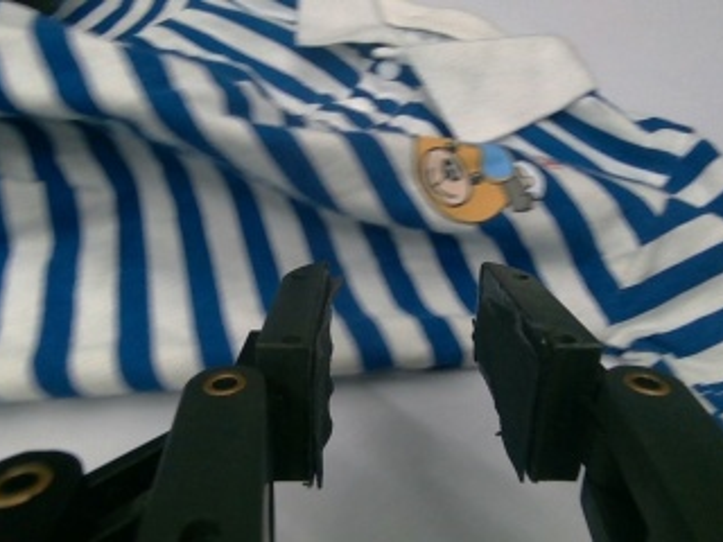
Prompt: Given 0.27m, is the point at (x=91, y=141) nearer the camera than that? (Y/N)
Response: Y

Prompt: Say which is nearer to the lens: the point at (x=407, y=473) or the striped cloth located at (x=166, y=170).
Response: the point at (x=407, y=473)

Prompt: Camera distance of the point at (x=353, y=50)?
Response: 0.21m

